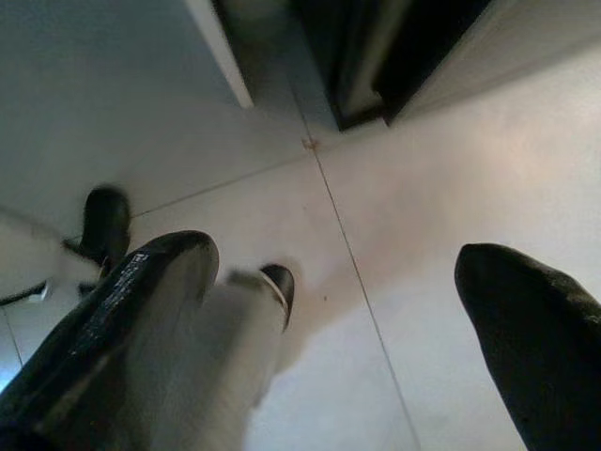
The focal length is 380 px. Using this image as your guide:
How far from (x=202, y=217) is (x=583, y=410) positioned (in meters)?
0.583

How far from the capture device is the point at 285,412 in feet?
1.982

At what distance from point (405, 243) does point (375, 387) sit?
0.235m

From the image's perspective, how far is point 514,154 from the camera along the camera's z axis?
61.2 cm

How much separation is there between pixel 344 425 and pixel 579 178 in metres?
0.552

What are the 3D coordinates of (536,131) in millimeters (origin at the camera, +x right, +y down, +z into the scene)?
(383, -147, 614)

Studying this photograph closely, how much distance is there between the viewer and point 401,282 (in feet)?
1.986

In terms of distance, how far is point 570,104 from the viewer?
2.021 ft

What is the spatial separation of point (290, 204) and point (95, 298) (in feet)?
1.784

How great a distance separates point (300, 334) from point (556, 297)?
0.565 meters

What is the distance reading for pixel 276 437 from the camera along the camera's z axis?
1.980ft

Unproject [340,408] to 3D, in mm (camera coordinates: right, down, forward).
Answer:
(63, 299, 606)

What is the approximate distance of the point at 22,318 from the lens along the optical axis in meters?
0.612

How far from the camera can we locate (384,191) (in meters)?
0.604

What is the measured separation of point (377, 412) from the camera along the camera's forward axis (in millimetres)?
607

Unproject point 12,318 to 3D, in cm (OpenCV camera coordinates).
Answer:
(-46.7, 15.6, 61.2)

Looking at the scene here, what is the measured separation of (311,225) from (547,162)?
1.308ft

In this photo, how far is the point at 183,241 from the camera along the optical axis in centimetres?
8.8
